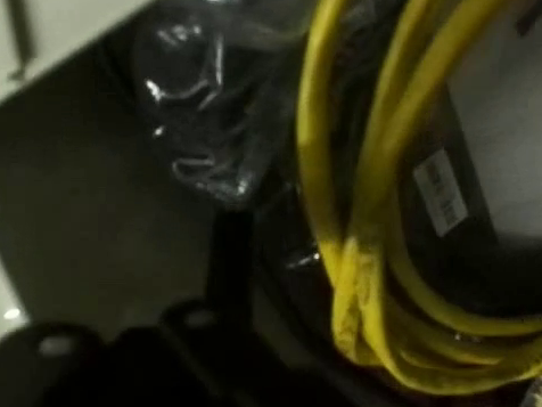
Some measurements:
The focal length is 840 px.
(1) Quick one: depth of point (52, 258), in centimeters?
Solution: In camera coordinates, point (52, 258) has a depth of 15.3 cm.
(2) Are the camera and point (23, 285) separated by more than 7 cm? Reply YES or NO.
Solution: YES.
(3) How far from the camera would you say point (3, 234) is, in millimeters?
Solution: The camera sees point (3, 234) at a depth of 146 mm.
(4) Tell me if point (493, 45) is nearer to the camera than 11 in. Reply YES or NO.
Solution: YES.
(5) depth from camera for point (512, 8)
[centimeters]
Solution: Point (512, 8) lies at roughly 16.2 cm from the camera.
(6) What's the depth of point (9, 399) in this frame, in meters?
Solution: Looking through the camera, point (9, 399) is about 0.099 m away.
